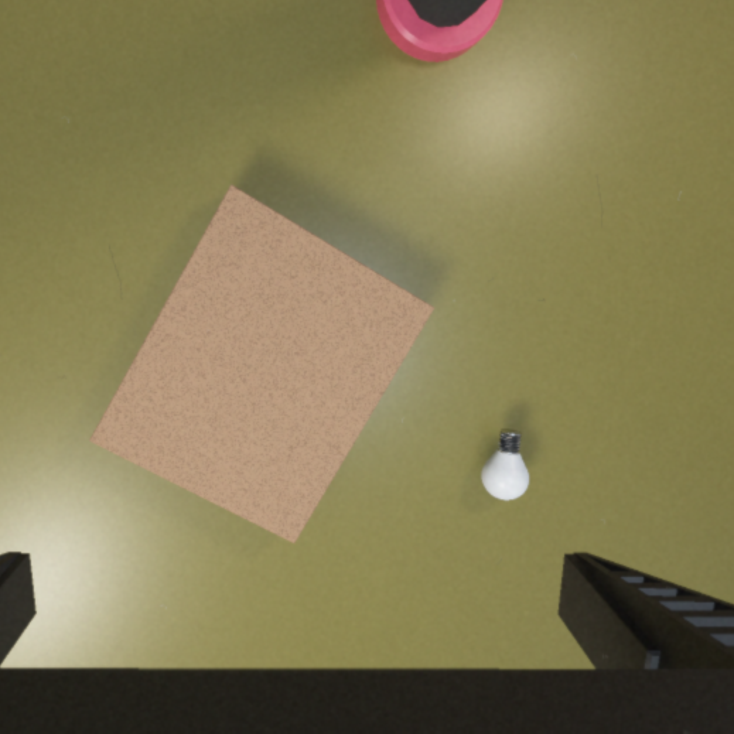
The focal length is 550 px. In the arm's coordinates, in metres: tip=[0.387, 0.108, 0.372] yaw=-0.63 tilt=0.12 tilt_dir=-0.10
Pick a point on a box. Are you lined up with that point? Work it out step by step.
Box: at (260, 367)
Spot straight below the gripper: (254, 362)
Offset right in the picture ≈ 0.005 m
Offset up in the picture ≈ -0.003 m
Picture right, in the arm's axes = (cos(yaw), sin(yaw)) = (cos(-0.63), sin(-0.63)) = (0.808, -0.589)
Picture up, in the arm's axes = (-sin(yaw), cos(yaw)) = (0.589, 0.808)
Move = offset right · picture right + offset up · picture up = 0.005 · (0.808, -0.589) + (-0.003) · (0.589, 0.808) = (0.002, -0.005) m
New position = tip + move = (0.387, 0.108) + (0.002, -0.005) = (0.389, 0.103) m
Length of the move = √(0.002² + (-0.005)²) = 0.005 m
Lined up (within 0.02 m)? 0.005 < 0.02, so yes
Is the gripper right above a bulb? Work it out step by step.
Bulb: at (507, 468)
Spot straight below the gripper: (254, 362)
Offset right in the picture ≈ 0.197 m
Offset up in the picture ≈ -0.090 m
Picture right, in the arm's axes = (cos(yaw), sin(yaw)) = (cos(-0.63), sin(-0.63)) = (0.808, -0.589)
Picture up, in the arm's axes = (-sin(yaw), cos(yaw)) = (0.589, 0.808)
Move = offset right · picture right + offset up · picture up = 0.197 · (0.808, -0.589) + (-0.090) · (0.589, 0.808) = (0.106, -0.189) m
New position = tip + move = (0.387, 0.108) + (0.106, -0.189) = (0.493, -0.081) m
Length of the move = √(0.106² + (-0.189)²) = 0.217 m
Lined up (within 0.02 m)? 0.217 ≥ 0.02, so no
